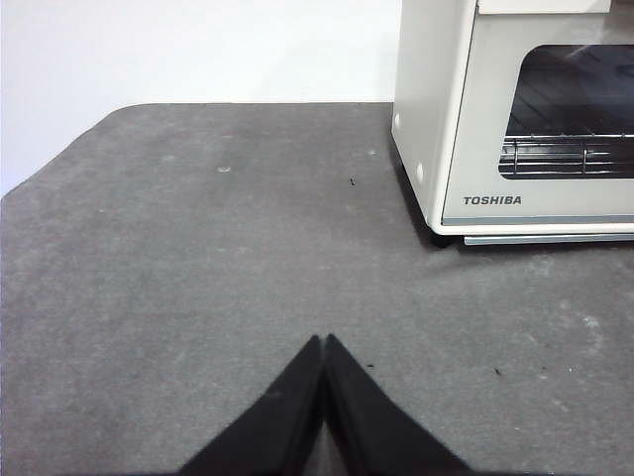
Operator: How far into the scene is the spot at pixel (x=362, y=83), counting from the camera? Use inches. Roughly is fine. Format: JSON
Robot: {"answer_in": 27}
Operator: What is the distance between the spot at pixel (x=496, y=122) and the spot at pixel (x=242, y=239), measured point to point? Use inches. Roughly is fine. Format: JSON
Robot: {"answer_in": 9}
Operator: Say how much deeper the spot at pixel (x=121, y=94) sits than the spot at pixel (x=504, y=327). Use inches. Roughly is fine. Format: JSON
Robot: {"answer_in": 16}
